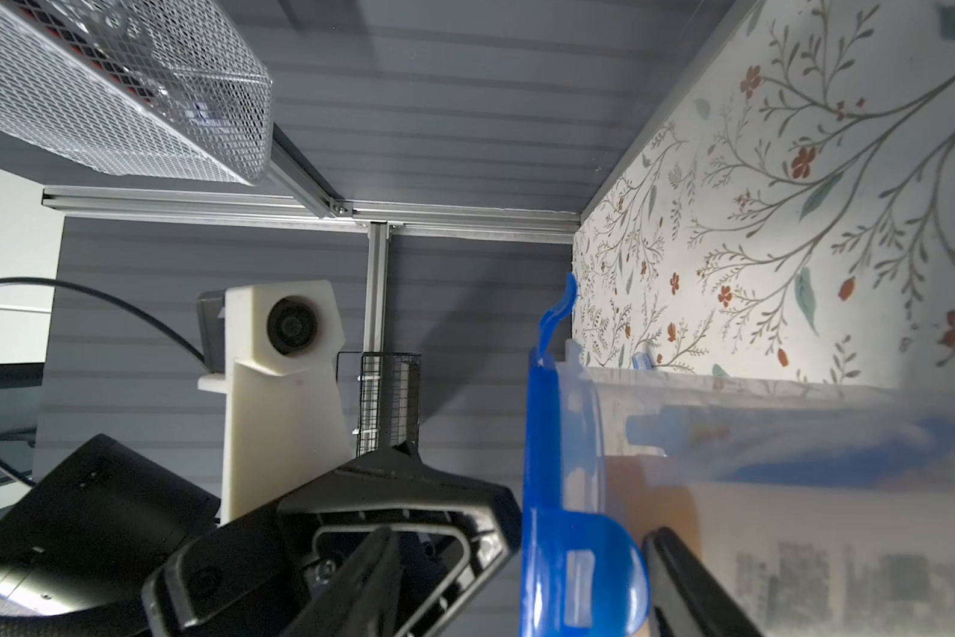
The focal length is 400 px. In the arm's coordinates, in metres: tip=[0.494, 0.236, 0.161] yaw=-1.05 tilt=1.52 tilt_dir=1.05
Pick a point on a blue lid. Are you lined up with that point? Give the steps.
Blue lid: pixel (585, 577)
Spot straight below the gripper: (761, 554)
Offset right in the picture ≈ 0.010 m (measured in the arm's xy plane; from this camera angle, the point appears left of the landing spot)
Offset up in the picture ≈ -0.005 m
Picture right, in the arm's axes = (cos(yaw), sin(yaw)) = (cos(-1.05), sin(-1.05)) = (0.498, -0.867)
Picture up, in the arm's axes = (-sin(yaw), cos(yaw)) = (0.867, 0.498)
Move = offset right · picture right + offset up · picture up = 0.010 · (0.498, -0.867) + (-0.005) · (0.867, 0.498) = (0.001, -0.011) m
New position = tip + move = (0.494, 0.236) + (0.001, -0.011) = (0.495, 0.225) m
Distance to move = √(0.001² + (-0.011)²) = 0.011 m
Lined up (within 0.02 m)? 0.011 < 0.02, so yes
